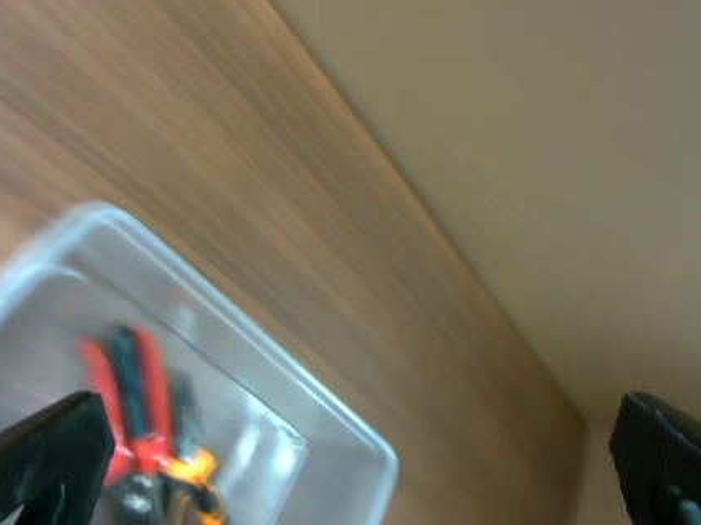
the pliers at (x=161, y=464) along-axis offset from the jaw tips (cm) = 18.7
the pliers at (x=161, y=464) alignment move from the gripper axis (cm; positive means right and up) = [-14.2, -23.5]
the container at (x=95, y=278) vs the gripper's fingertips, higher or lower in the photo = higher
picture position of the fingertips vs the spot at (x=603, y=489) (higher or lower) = higher
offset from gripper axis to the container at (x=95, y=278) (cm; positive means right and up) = [-18.5, -11.7]
